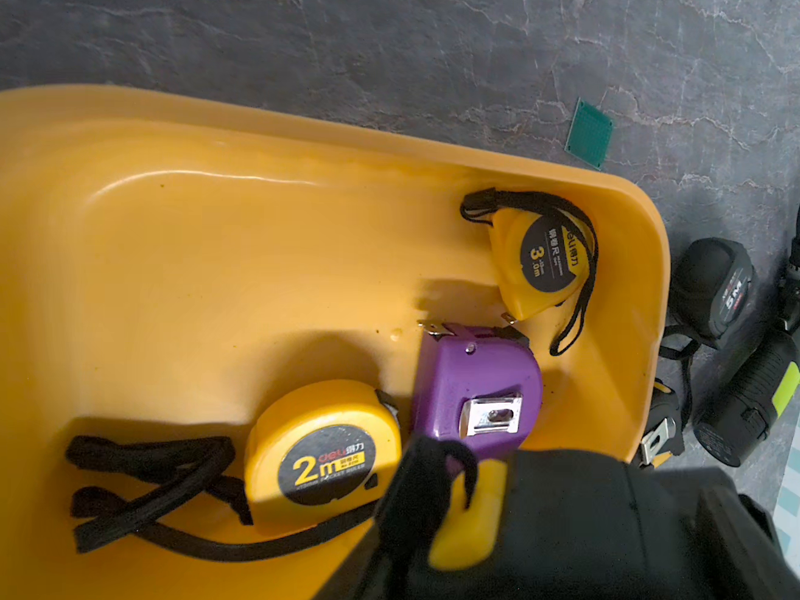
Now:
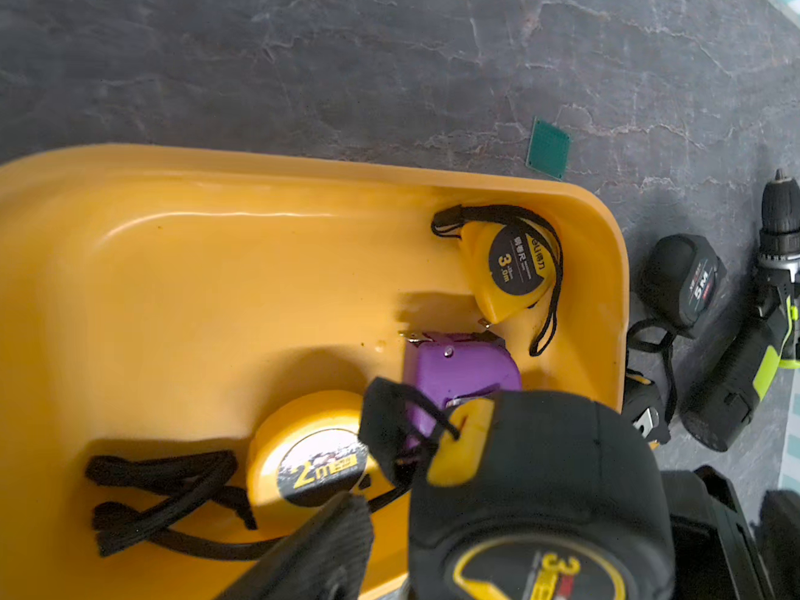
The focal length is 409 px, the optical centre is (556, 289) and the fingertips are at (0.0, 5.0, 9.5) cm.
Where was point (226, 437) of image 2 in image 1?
[223, 422]
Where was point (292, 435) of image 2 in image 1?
[297, 428]
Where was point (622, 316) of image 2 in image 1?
[657, 326]
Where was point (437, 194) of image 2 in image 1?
[471, 175]
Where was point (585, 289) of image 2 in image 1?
[619, 291]
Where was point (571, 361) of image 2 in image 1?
[594, 365]
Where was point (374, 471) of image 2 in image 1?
[382, 470]
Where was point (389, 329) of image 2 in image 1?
[407, 317]
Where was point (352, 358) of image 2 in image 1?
[365, 346]
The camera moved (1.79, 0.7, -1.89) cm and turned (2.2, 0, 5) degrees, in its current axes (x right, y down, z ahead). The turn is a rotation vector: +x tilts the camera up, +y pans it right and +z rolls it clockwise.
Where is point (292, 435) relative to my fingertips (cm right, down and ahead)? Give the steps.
Match in image 1: (297, 428)
Lens distortion: small
Corrected for the turn = (297, 428) rotated by (-2.2, 0, -5) degrees = (307, 468)
Parallax in y = 468 - 435 = 33 px
Pixels from centre = 468 - 289 = 179 px
Depth = (focal length * move down - pixels from centre * move ahead) / parallax = (409 * 0.7 - 179 * (-1.89)) / 33 = (286.3 - (-338.31)) / 33 = 624.61 / 33 = 18.9 cm
Right of the camera: about -12.2 cm
Down from the camera: about 6.3 cm
From the fingertips = (right, down, depth) - fingertips = (-12.2, 6.3, 18.9) - (0.0, 5.0, 9.5) = (-12.2, 1.3, 9.4) cm
If I closed now, would that point be between the fingertips? no
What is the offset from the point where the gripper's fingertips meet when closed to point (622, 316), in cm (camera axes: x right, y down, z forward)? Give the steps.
Match in image 1: (657, 326)
Lens distortion: small
Corrected for the turn = (657, 326) rotated by (-2.2, 0, -5) degrees = (661, 333)
Parallax in x = 661 - 622 = 39 px
Pixels from centre = 661 - 556 = 105 px
Depth = (focal length * move right - pixels from centre * move ahead) / parallax = (409 * 1.79 - 105 * (-1.89)) / 39 = (732.11 - (-198.45)) / 39 = 930.56 / 39 = 23.9 cm
Right of the camera = (x - centre x) * depth / focal length = (622 - 556) * 23.9 / 409 = 3.9 cm
Down from the camera = (y - centre y) * depth / focal length = (316 - 289) * 23.9 / 409 = 1.6 cm
From the fingertips = (right, down, depth) - fingertips = (3.9, 1.6, 23.9) - (0.0, 5.0, 9.5) = (3.9, -3.4, 14.4) cm
If I closed now, would that point be between the fingertips? no
